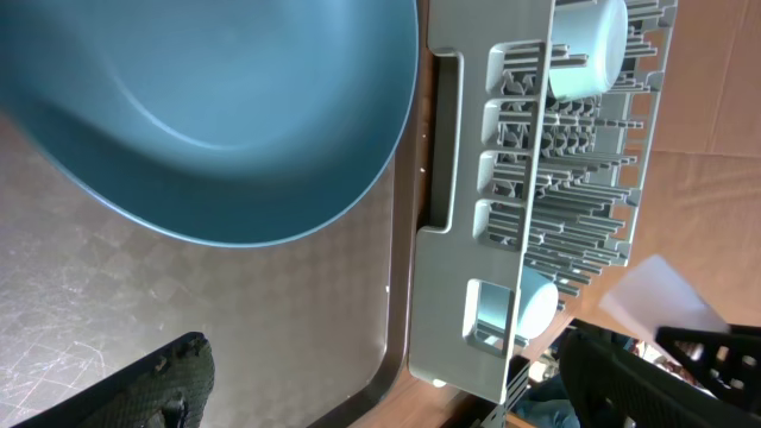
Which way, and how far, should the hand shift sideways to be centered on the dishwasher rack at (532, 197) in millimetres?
right by 113
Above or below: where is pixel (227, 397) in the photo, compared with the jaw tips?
Below
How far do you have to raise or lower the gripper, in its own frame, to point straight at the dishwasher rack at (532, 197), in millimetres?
down by 45
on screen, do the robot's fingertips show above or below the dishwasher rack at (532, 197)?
Below
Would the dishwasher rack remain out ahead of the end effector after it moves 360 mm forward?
No
